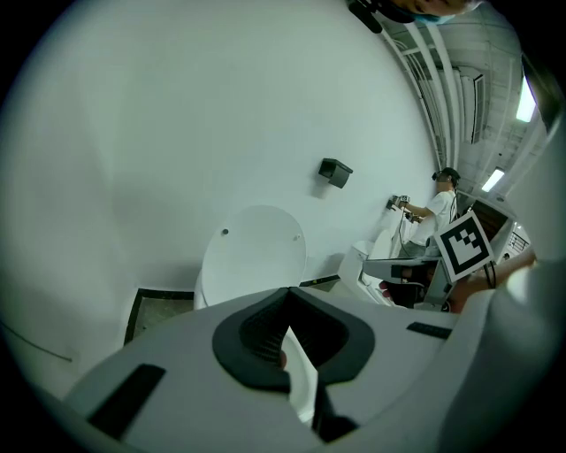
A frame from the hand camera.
1. Point to the upright lid. Not visible? Then just say 'absent'.
(256, 251)
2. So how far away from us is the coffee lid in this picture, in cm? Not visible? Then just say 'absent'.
absent
